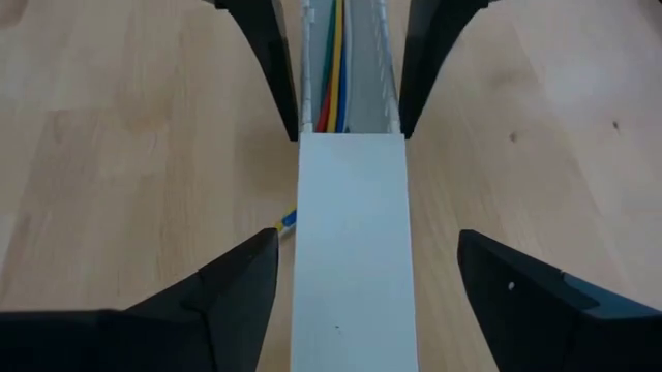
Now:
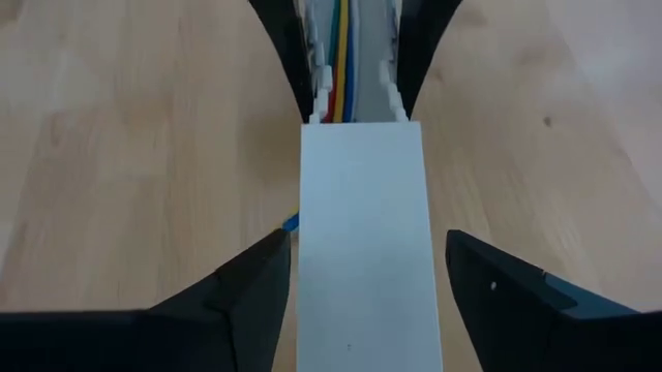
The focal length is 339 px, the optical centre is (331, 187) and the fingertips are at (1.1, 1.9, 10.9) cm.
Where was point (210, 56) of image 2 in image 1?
[209, 67]
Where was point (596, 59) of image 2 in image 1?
[560, 84]
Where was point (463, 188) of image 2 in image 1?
[437, 196]
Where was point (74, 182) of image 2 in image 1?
[76, 178]
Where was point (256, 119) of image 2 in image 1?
[250, 128]
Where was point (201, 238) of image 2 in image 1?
[197, 235]
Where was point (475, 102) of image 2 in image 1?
[450, 119]
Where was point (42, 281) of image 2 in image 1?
[43, 273]
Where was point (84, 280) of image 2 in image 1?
[83, 273]
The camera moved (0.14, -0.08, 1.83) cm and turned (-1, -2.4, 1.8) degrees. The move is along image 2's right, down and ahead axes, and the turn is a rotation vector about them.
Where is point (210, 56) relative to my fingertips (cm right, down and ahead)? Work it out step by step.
Same point in image 1: (209, 67)
Lens distortion: small
With the camera's turn undone = (209, 67) rotated by (1, 2.4, -1.8) degrees = (220, 66)
Shift in x = 220 - 210 = 10 px
Pixels from centre = 220 - 331 = -111 px
Depth = (focal length * move right - pixels from centre * move ahead) / shift = (339 * 0.14 - (-111) * 1.83) / 10 = (47.46 - (-203.13)) / 10 = 250.59 / 10 = 25.1 cm
Right of the camera ~ -9.0 cm
Down from the camera ~ -9.8 cm
From the fingertips = (right, down, depth) - fingertips = (-9.0, -9.8, 25.1) - (1.1, 1.9, 10.9) = (-10.1, -11.7, 14.2) cm
Between the fingers? no
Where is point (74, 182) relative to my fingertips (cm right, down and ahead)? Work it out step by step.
Same point in image 1: (76, 178)
Lens distortion: small
With the camera's turn undone = (76, 178) rotated by (1, 2.4, -1.8) degrees = (97, 180)
Shift in x = 97 - 74 = 23 px
Pixels from centre = 97 - 331 = -234 px
Depth = (focal length * move right - pixels from centre * move ahead) / shift = (339 * 0.14 - (-234) * 1.83) / 23 = (47.46 - (-428.22)) / 23 = 475.68 / 23 = 20.7 cm
Right of the camera ~ -15.9 cm
Down from the camera ~ -0.3 cm
From the fingertips = (right, down, depth) - fingertips = (-15.9, -0.3, 20.7) - (1.1, 1.9, 10.9) = (-17.0, -2.2, 9.8) cm
Between the fingers? no
